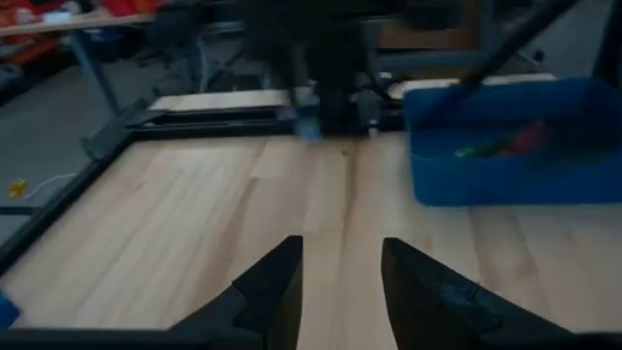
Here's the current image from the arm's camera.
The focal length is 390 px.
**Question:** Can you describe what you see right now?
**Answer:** I see a pale wooden tabletop with a dark frame, a blue container holding some red and green items, my black gripper fingers in front, and a blurry, cluttered workspace behind.

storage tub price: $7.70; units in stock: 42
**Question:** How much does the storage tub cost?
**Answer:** $7.70

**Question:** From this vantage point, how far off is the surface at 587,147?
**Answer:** ~483 mm

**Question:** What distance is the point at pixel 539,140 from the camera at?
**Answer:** ~505 mm

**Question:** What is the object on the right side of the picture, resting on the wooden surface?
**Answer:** It is a blue plastic container with an open top.

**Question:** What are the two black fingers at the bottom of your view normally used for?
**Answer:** They are used for gripping and picking up objects.

